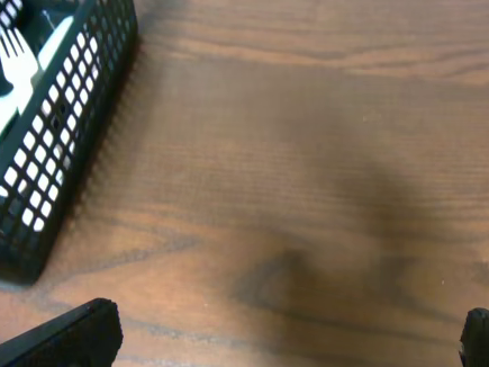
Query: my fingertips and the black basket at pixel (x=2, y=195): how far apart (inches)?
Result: 7.7 in.
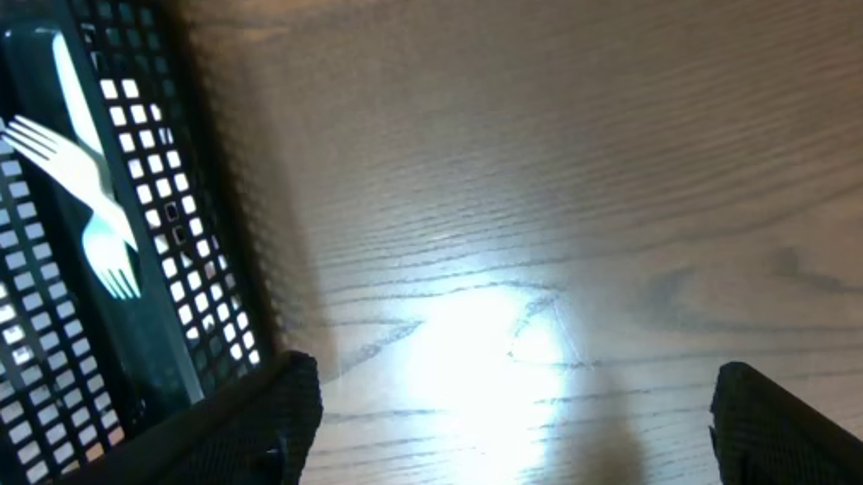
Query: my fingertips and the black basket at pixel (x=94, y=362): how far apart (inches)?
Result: 14.0 in.
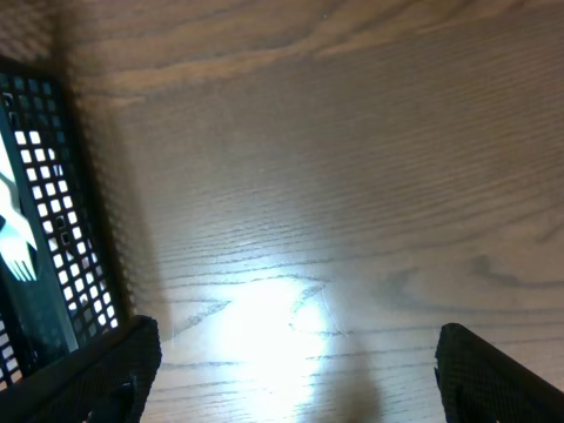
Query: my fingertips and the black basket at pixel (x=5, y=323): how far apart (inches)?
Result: 14.0 in.
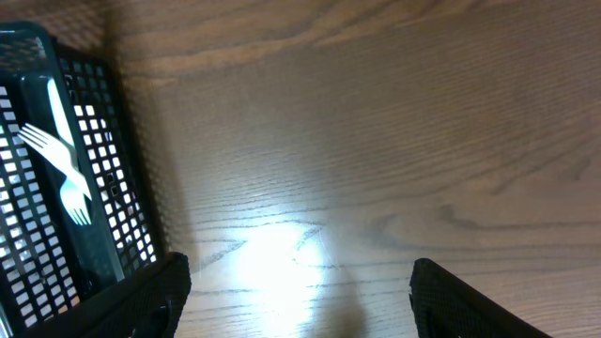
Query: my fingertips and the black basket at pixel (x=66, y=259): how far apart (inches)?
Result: 14.0 in.
